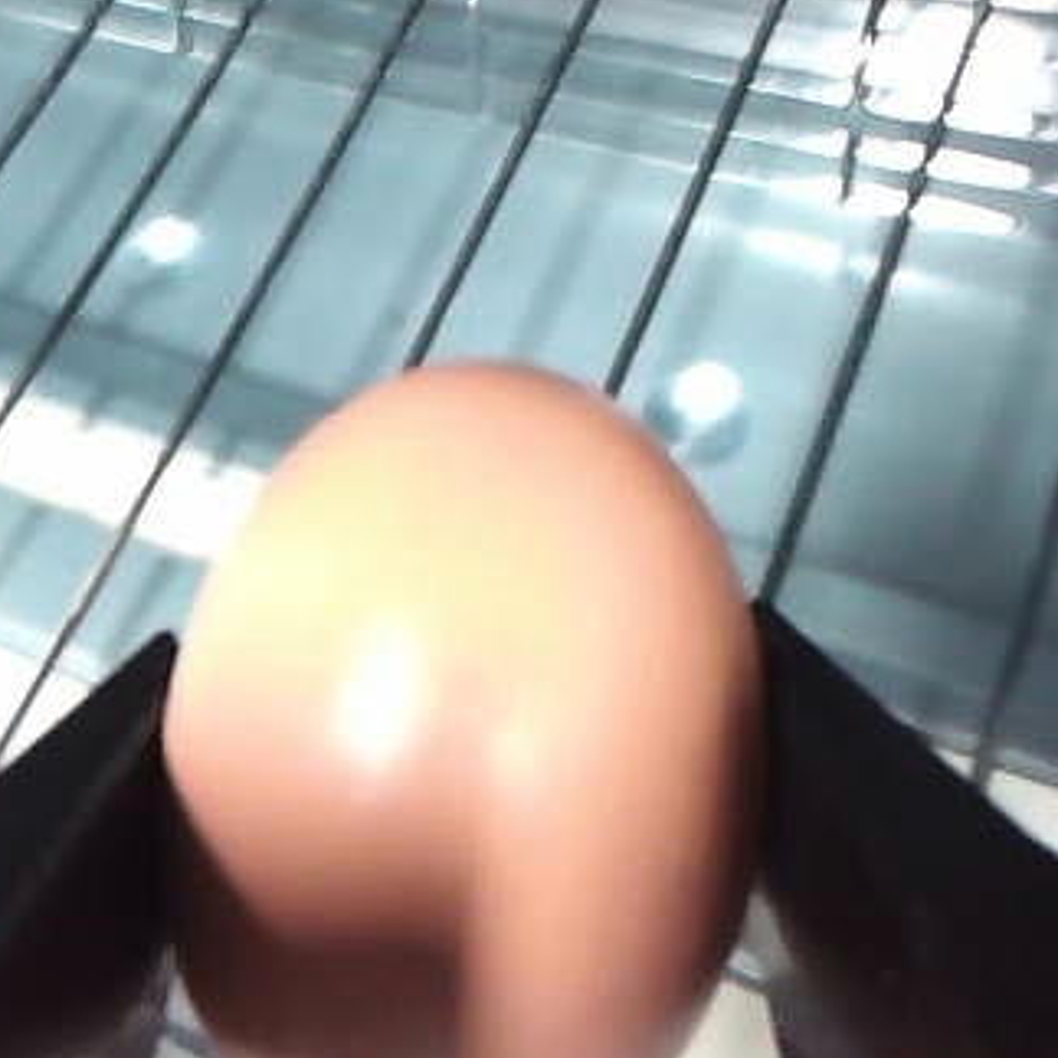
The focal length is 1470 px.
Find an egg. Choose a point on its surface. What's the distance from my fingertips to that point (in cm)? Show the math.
Where the fingertips would meet: at (467, 664), depth ≈ 12.3 cm
Egg: at (470, 692), depth ≈ 8.7 cm
Forward = object depth - fingertip depth = 8.7 - 12.3 = -3.6 cm
Right of the fingertips ≈ 0.0 cm
Down from the fingertips ≈ -0.7 cm
Total distance = √(forward² + right² + down²) = √((-3.6)² + 0.0² + (-0.7)²) = 3.7 cm
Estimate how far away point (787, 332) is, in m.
0.238
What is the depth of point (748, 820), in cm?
9.5
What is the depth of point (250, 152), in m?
0.284
